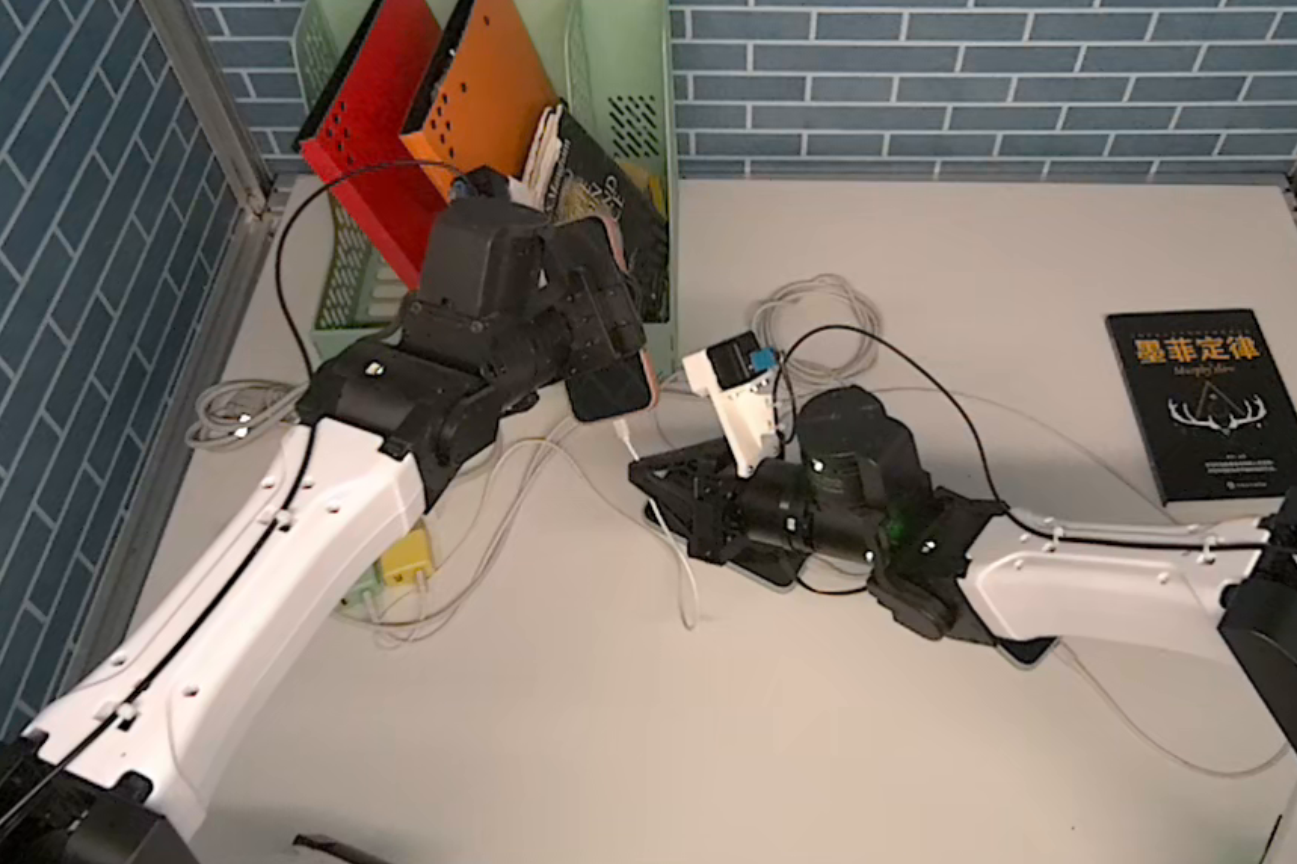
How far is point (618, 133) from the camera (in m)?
1.157
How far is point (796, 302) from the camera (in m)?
1.115
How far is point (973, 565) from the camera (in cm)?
63.9
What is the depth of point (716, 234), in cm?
117.1
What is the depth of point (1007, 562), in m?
0.624
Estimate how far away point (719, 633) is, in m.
0.907
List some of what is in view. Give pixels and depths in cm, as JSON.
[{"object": "black book with deer", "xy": [1219, 366], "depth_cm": 106.2}]
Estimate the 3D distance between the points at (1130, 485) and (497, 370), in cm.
63.4
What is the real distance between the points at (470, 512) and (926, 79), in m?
0.627
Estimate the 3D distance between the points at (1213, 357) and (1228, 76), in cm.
30.8
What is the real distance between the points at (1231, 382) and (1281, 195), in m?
0.297
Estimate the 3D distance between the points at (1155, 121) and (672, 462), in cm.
72.8
